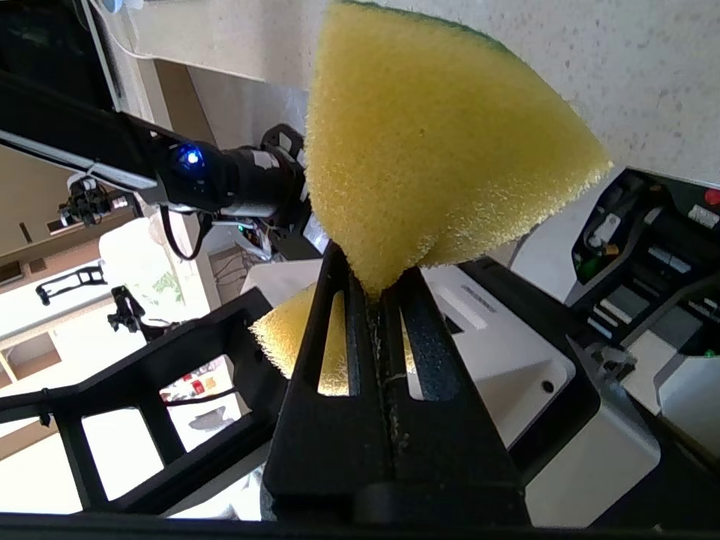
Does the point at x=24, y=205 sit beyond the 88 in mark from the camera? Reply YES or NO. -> YES
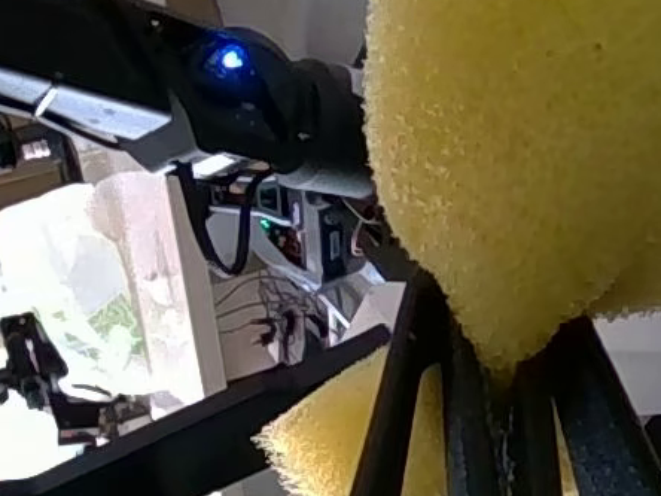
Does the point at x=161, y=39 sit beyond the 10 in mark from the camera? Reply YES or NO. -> YES
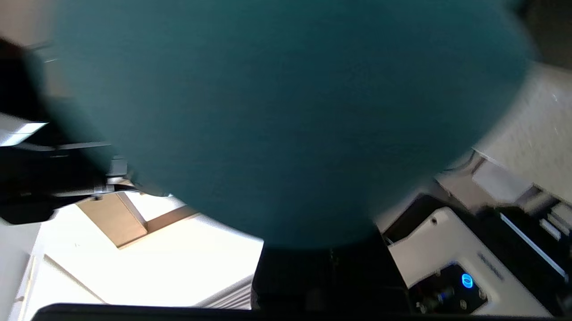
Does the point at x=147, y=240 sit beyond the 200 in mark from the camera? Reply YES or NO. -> NO
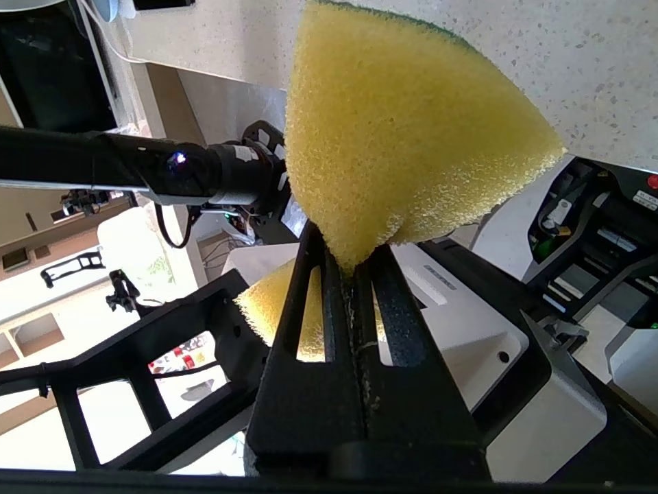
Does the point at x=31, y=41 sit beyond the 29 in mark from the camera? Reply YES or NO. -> YES
